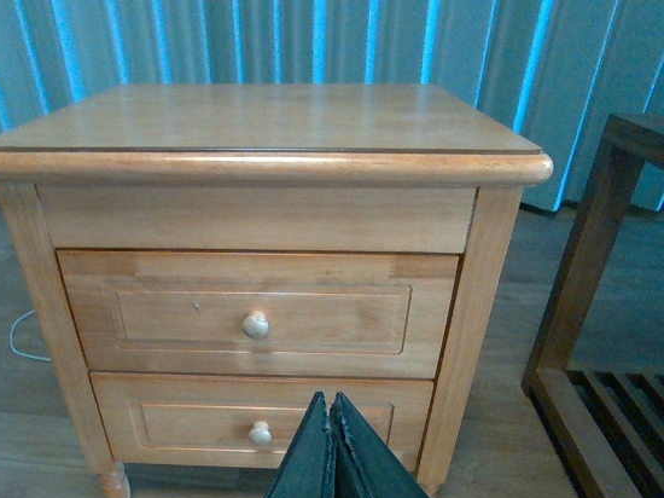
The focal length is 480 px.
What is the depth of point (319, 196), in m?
0.399
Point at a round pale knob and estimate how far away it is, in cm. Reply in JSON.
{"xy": [260, 435], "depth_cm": 53.6}
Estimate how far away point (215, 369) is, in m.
0.508
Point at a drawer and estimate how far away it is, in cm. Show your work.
Location: (338, 314)
Edge pixels: (73, 311), (446, 317)
Size in pixels = √((446 - 73)² + (317 - 311)²) = 373 px
Real size ≈ 36.5 cm
Depth = focal length · real size / size in pixels = 480 · 36.5 / 373 = 47.0 cm
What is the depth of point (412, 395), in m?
0.516
